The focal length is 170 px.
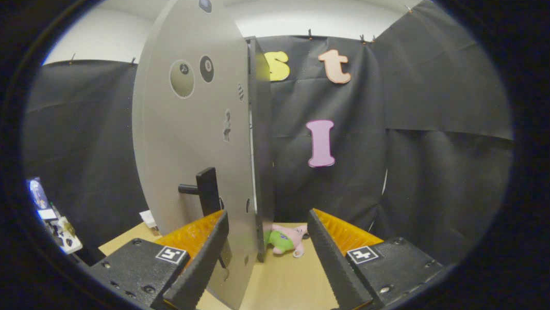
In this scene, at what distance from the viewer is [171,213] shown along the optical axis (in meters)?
0.136

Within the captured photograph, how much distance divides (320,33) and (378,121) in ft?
2.420

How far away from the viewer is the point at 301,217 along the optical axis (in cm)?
101.5

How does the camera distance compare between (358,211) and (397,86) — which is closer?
(397,86)

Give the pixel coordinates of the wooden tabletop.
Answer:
(281, 285)

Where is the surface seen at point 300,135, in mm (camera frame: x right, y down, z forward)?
(140, -121, 918)

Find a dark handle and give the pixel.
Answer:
[203, 189]

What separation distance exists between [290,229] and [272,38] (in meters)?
1.235

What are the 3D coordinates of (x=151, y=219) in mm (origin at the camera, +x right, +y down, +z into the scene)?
(-653, 401, 660)

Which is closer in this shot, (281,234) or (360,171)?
(281,234)

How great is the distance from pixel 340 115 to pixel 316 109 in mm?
146

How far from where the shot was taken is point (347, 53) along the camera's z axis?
79.5cm

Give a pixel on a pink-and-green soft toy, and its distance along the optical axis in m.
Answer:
(287, 240), 0.626 m

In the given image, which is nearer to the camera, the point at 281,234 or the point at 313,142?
the point at 281,234

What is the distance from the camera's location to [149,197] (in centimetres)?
11.3

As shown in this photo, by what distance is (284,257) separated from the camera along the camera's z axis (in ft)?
2.005

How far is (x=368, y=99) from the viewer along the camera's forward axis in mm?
834

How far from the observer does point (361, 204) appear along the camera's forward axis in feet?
3.120

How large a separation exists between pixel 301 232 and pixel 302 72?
981 millimetres

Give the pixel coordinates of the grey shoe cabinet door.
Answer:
(193, 130)

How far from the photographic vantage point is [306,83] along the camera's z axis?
0.867 meters
